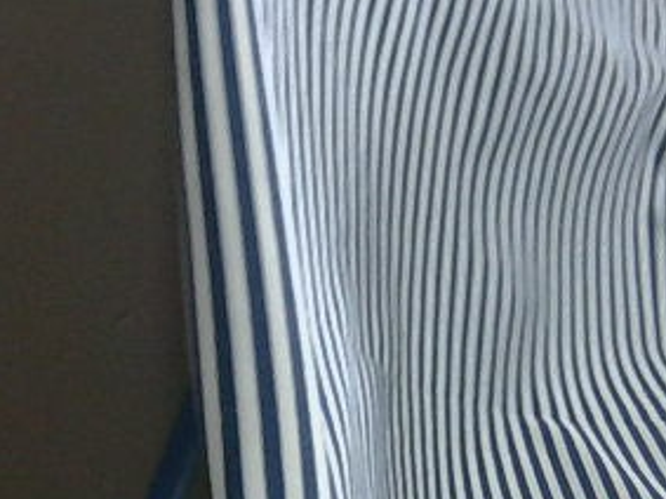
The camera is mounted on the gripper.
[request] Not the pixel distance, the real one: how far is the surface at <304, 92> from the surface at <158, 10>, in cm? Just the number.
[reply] 4.2
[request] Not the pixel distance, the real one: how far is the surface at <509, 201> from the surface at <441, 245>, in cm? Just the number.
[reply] 2.9
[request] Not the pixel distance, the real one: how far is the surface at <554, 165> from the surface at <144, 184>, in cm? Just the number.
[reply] 13.0
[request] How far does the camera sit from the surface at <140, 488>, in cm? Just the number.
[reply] 25.8
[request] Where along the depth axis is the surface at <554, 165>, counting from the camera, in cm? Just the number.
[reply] 33.2
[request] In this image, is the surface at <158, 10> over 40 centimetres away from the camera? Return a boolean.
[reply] false
